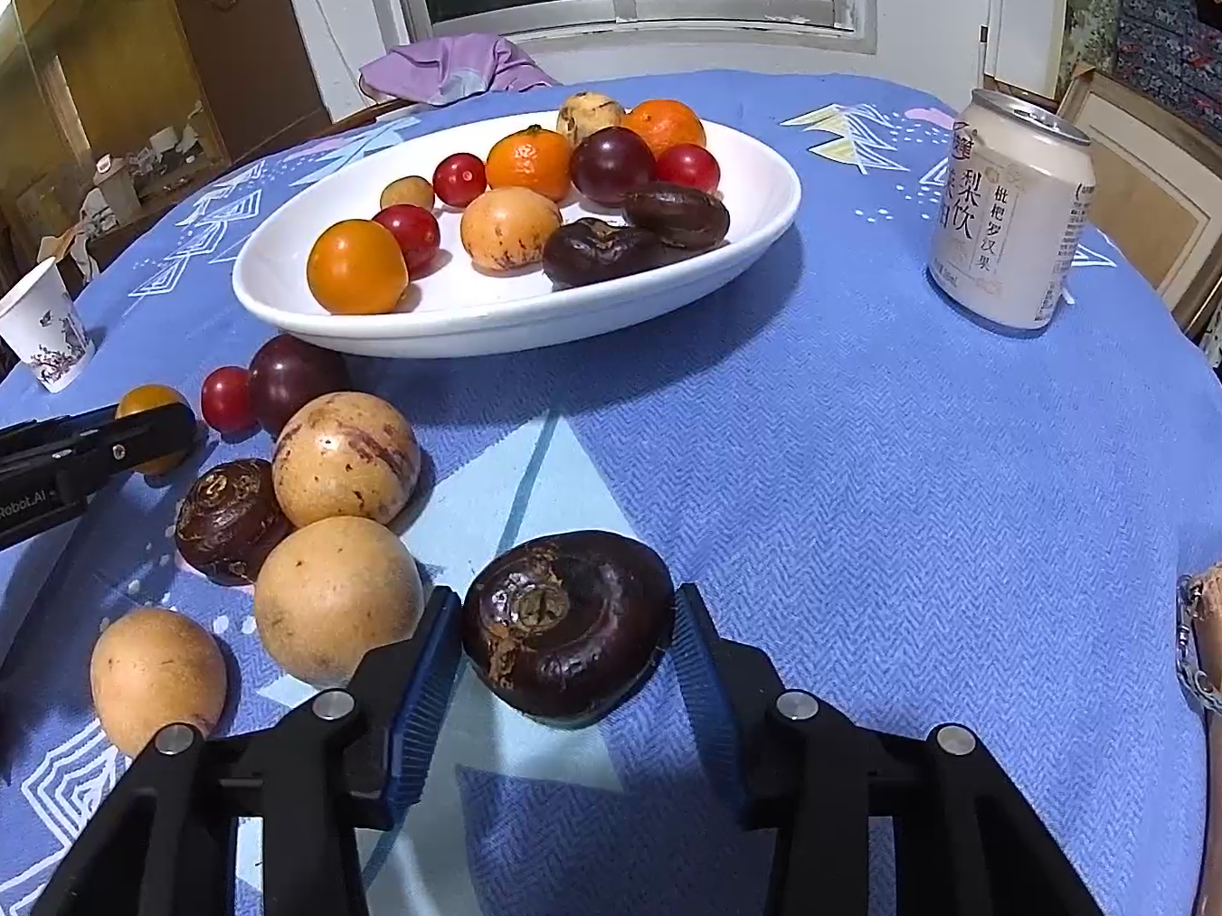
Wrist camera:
How wide is the dark wrinkled fruit at pixel (x=566, y=619) from the gripper's point of view? -> 4.4 centimetres
How far into the scene is the dark wrinkled fruit at pixel (x=566, y=619), counting from the camera? -> 10.9 centimetres
please estimate depth for the white plate -> 14.3 centimetres
